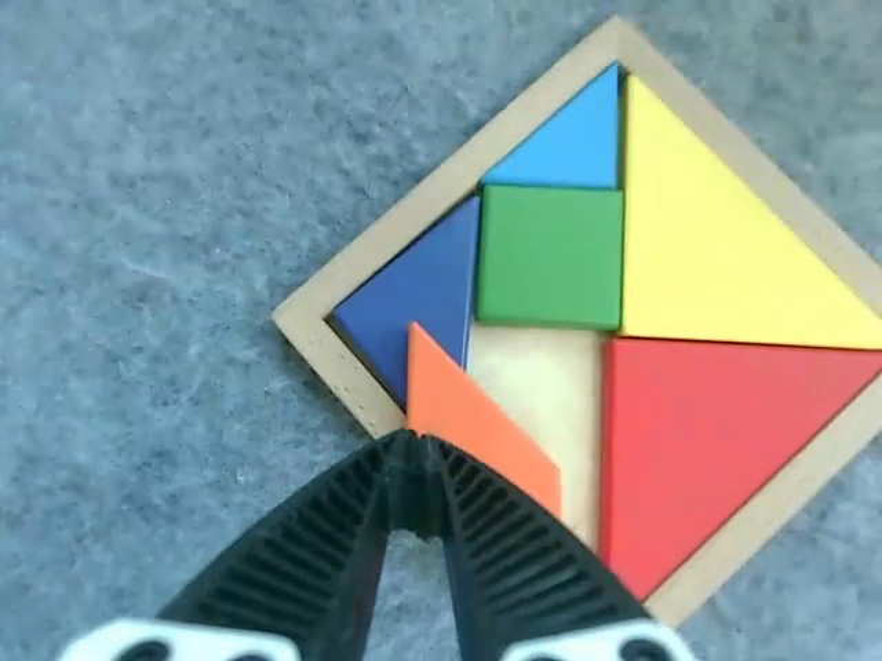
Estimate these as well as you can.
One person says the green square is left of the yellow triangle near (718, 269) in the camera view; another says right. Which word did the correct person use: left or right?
left

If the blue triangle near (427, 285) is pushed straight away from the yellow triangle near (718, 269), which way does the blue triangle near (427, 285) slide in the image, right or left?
left

